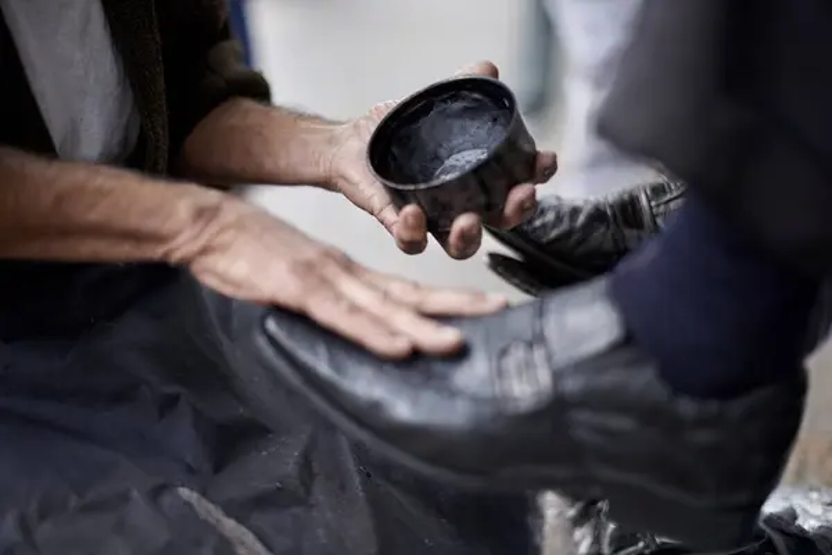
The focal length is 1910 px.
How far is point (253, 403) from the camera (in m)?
1.199
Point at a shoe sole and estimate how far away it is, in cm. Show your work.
Location: (530, 477)
Opposite edges: (260, 357), (746, 540)
Span in pixels = √((746 - 260)² + (540 - 357)²) = 519 px
Physical span ≈ 28.0 cm
Depth = focal length · physical span / span in pixels = 1910 · 28.0 / 519 = 103.0 cm
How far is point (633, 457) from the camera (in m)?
1.002
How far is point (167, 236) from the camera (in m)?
1.219
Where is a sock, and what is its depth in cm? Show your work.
Location: (713, 308)
Opposite edges: (635, 253), (802, 366)
Span in pixels = √((802 - 635)² + (366 - 253)²) = 202 px
Physical span ≈ 10.1 cm
Depth = focal length · physical span / span in pixels = 1910 · 10.1 / 202 = 95.5 cm
